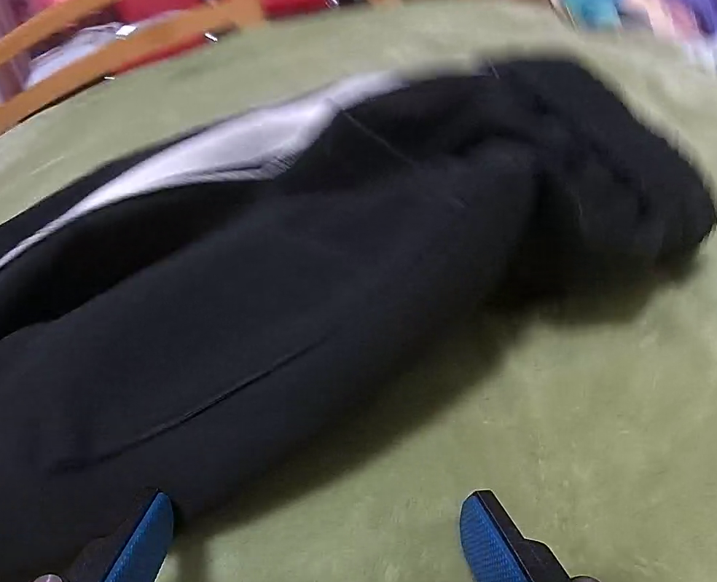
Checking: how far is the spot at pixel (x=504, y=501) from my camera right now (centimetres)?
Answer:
11.1cm.
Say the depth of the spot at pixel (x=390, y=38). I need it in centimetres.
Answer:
57.8cm.
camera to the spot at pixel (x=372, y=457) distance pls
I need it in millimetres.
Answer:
128mm.
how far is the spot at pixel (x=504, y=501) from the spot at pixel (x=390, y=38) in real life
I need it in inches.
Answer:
24.8in.
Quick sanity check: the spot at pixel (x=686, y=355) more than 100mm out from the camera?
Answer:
Yes.
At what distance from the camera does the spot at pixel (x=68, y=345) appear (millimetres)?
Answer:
124mm.
